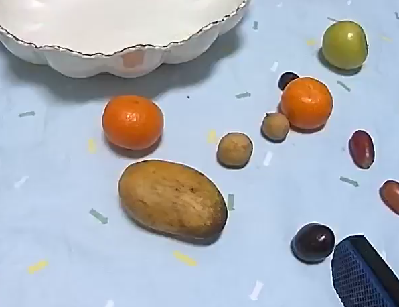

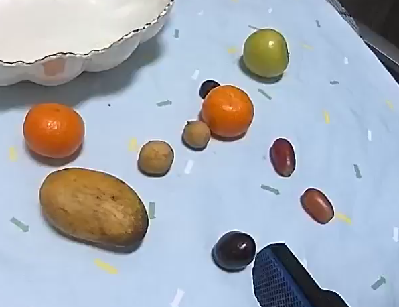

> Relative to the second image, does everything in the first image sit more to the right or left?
right
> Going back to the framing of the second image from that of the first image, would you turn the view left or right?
right
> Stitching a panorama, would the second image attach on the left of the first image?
no
